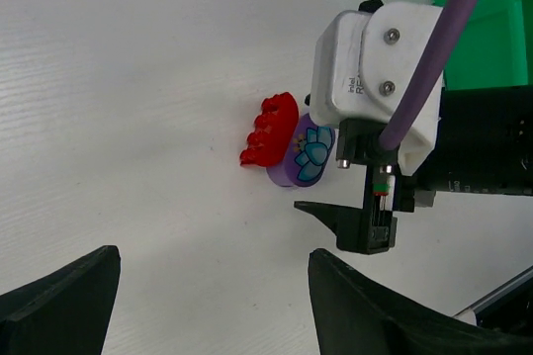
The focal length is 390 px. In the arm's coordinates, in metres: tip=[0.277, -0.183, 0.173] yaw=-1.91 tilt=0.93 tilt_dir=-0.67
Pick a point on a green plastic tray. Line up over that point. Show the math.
Green plastic tray: at (498, 52)
Where the gripper would land: (135, 229)
Error right in the image ≈ 0.306 m
Error up in the image ≈ 0.157 m
Image right, in the arm's axes = (cos(yaw), sin(yaw)) = (cos(-1.91), sin(-1.91)) = (-0.333, -0.943)
Image up, in the arm's axes = (-sin(yaw), cos(yaw)) = (0.943, -0.333)
Move = error right × image right + error up × image up = 0.306 × (-0.333, -0.943) + 0.157 × (0.943, -0.333) = (0.046, -0.341) m
Target = tip + move = (0.277, -0.183) + (0.046, -0.341) = (0.323, -0.524) m
Length of the move = √(0.046² + (-0.341)²) = 0.344 m
Lined up before the move (within 0.02 m)? 0.344 ≥ 0.02, so no
